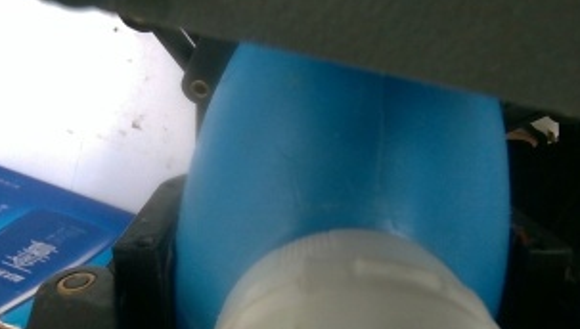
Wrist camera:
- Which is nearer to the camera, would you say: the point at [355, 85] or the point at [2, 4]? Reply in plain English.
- In this photo, of the point at [355, 85] and the point at [2, 4], the one closer to the camera is the point at [355, 85].
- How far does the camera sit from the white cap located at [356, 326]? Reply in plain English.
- The distance from the camera to the white cap located at [356, 326] is 5 cm.
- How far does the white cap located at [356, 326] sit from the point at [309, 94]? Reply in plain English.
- Going straight from the point at [309, 94] to the white cap located at [356, 326] covers 4 cm.
